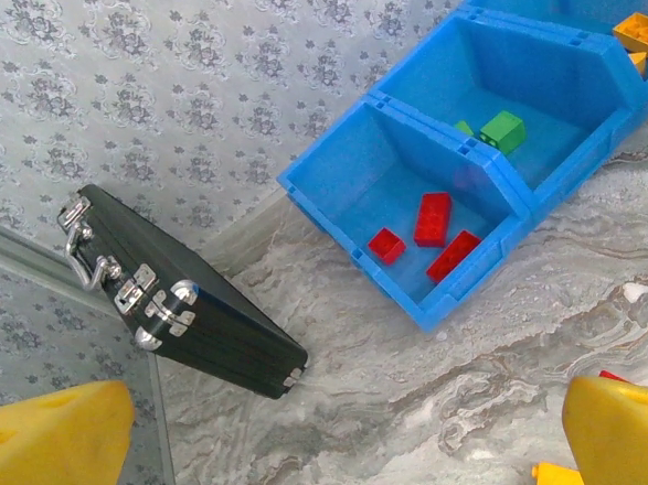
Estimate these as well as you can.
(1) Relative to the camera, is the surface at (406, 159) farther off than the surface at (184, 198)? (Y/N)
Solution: N
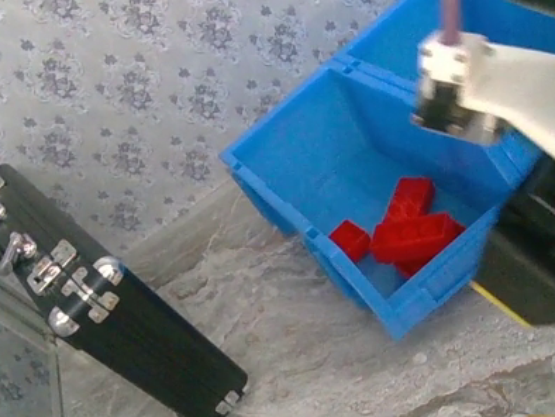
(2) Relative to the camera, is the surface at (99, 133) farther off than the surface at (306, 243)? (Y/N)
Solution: Y
